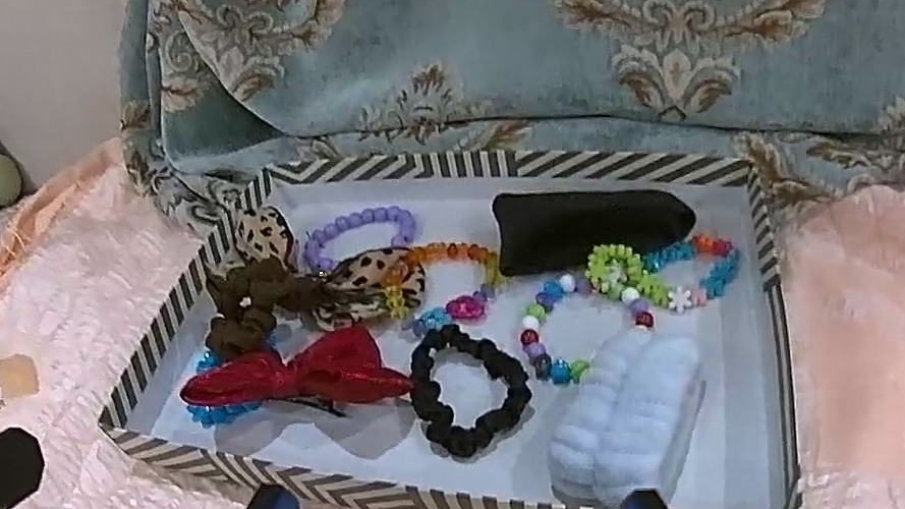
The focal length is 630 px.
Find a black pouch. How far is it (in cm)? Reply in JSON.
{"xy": [545, 231], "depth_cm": 32.6}
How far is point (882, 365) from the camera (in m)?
0.26
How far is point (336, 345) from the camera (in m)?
0.31
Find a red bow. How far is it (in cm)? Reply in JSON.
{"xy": [341, 369], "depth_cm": 29.6}
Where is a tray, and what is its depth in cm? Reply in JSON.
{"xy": [370, 456], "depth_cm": 28.9}
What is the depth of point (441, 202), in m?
0.39
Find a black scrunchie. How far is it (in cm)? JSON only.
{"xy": [460, 442], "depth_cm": 27.4}
